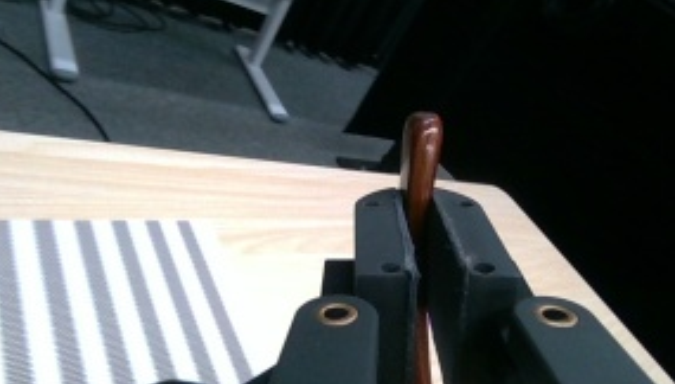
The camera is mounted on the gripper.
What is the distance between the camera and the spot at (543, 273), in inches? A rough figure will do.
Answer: Approximately 24 in.
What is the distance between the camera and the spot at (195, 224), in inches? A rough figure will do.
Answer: Approximately 15 in.
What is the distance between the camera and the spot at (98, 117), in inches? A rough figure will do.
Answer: Approximately 59 in.
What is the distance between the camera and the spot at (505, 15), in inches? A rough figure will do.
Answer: Approximately 60 in.
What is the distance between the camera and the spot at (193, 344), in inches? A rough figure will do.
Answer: Approximately 12 in.
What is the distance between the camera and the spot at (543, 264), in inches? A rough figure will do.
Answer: Approximately 25 in.
